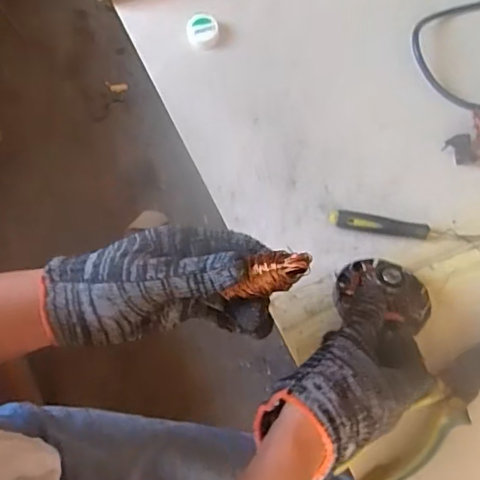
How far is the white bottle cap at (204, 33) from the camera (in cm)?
53.9
